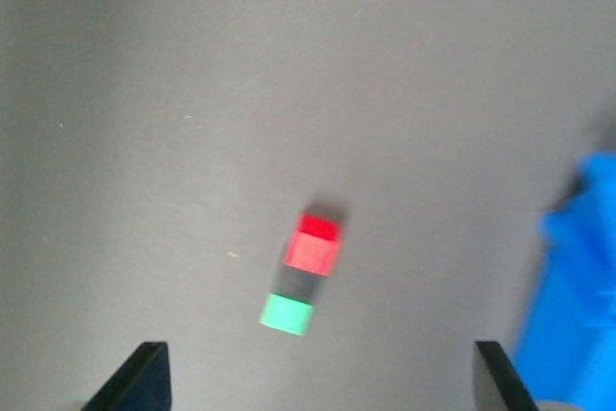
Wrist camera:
Camera-to-green cube at (x=286, y=315) range? Answer in a sentence.

Its depth is about 49.5 cm.

Would the red cube at (x=316, y=239) make it through a 8.8 cm-wide passage? Return a boolean.

true

Planning a pinch grasp on the green cube at (x=286, y=315): how wide is it? Tell me briefly.

Around 4.4 cm, I'd say.

